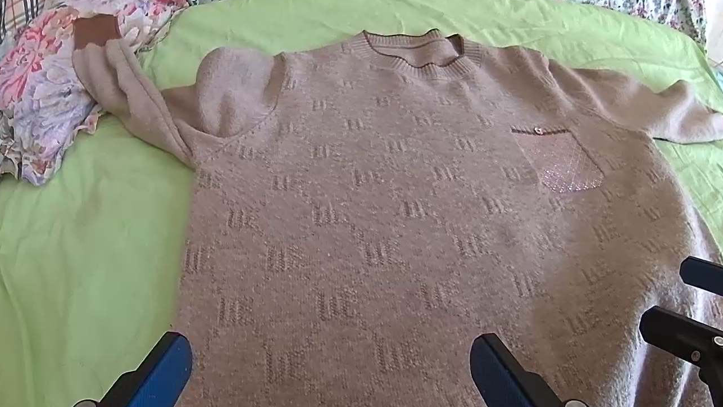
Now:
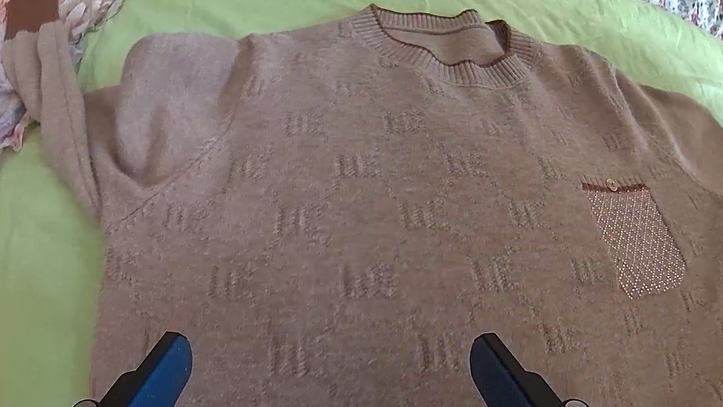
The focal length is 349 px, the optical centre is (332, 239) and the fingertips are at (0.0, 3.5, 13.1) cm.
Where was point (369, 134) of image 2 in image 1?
[365, 108]
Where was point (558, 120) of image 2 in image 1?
[498, 96]
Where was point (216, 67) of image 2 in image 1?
[261, 72]
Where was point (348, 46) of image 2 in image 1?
[349, 59]
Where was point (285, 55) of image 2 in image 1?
[306, 66]
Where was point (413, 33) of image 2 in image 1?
[392, 48]
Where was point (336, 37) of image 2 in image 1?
[340, 54]
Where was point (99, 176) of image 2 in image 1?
[185, 134]
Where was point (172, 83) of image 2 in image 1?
[233, 80]
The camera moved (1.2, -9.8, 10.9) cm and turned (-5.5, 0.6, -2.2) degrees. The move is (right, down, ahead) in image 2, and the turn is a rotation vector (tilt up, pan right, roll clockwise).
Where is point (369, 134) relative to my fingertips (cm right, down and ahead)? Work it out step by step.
In image 1: (365, 108)
Lens distortion: too large to triangulate
Estimated depth ≈ 21.5 cm
Right of the camera ≈ 2.3 cm
Down from the camera ≈ -6.7 cm
From the fingertips = (right, down, depth) - fingertips = (2.3, -6.7, 21.5) - (0.0, 3.5, 13.1) = (2.3, -10.2, 8.4) cm
Is that point where the fingertips would close? no
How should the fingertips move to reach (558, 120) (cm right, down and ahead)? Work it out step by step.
In image 1: (498, 96)
Lens distortion: too large to triangulate
Estimated depth ≈ 22.7 cm
Right of the camera ≈ 18.2 cm
Down from the camera ≈ -9.6 cm
From the fingertips = (right, down, depth) - fingertips = (18.2, -9.6, 22.7) - (0.0, 3.5, 13.1) = (18.2, -13.1, 9.6) cm
Is that point where the fingertips would close? no
